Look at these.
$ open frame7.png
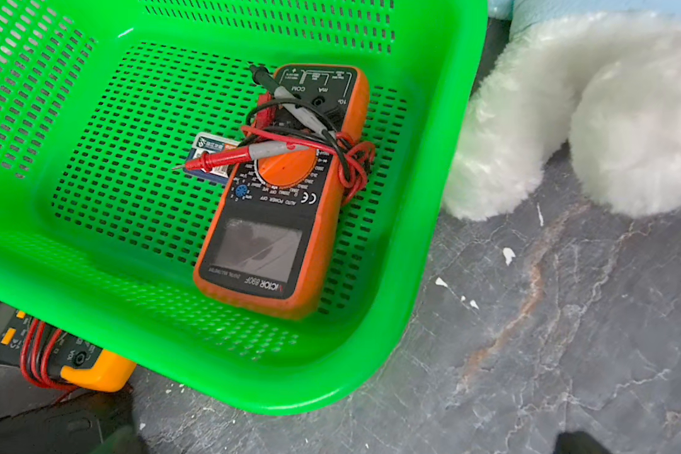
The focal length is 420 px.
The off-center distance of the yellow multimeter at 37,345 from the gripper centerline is 20.3 cm to the left.
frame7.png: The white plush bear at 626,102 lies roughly 15.5 cm from the fingertips.
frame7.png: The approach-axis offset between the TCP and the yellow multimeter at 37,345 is 13.7 cm.
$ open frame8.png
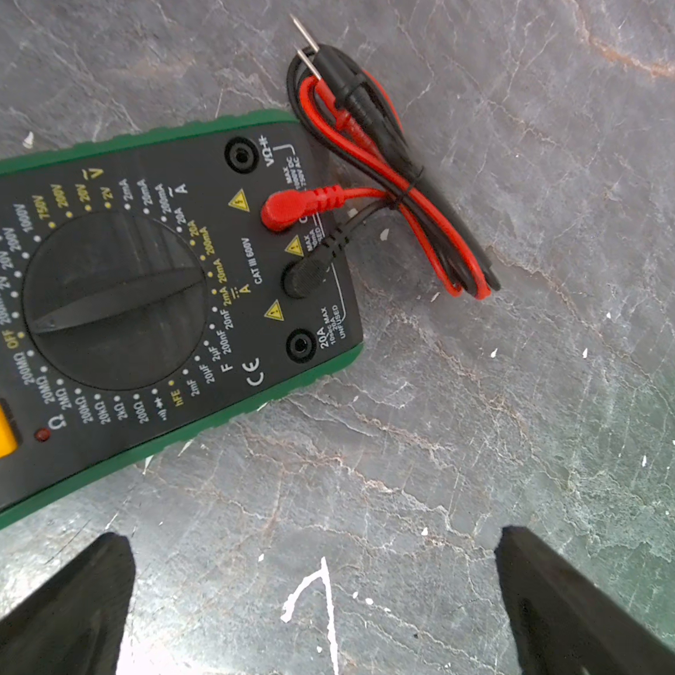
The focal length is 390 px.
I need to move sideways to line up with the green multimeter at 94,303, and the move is 5.7 cm to the left.
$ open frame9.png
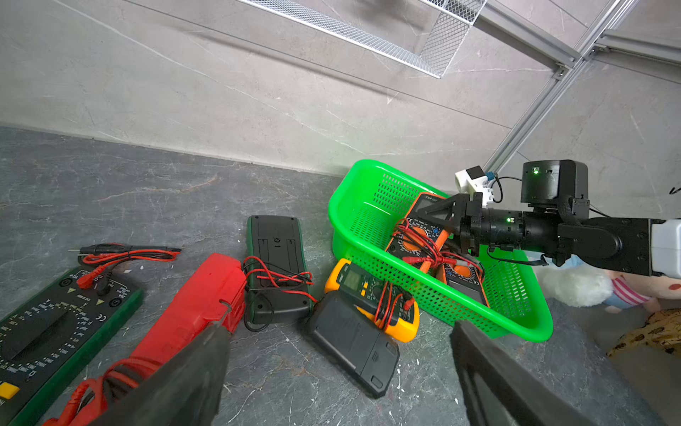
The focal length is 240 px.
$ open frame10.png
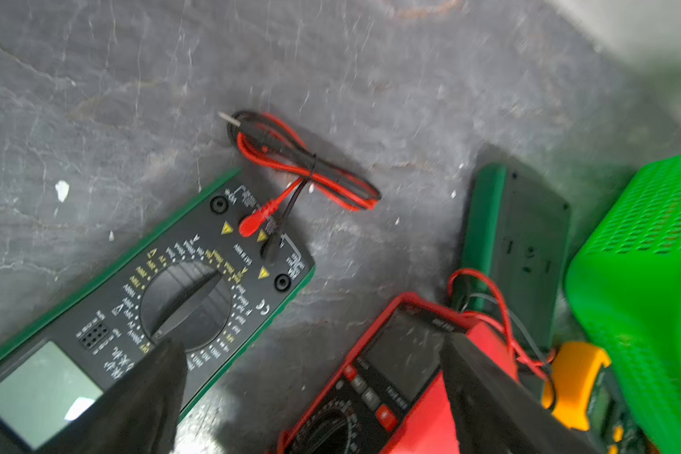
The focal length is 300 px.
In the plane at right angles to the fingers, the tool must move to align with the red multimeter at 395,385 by 4.4 cm to the right and 7.2 cm down.
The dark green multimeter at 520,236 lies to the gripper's right.
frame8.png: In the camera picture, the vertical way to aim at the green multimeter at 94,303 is up.
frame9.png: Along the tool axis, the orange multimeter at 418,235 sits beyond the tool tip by 28.8 cm.
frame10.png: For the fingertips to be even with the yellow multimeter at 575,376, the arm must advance 8.7 cm.
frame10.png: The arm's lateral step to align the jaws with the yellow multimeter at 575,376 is 21.0 cm to the right.
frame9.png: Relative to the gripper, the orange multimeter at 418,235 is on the right.
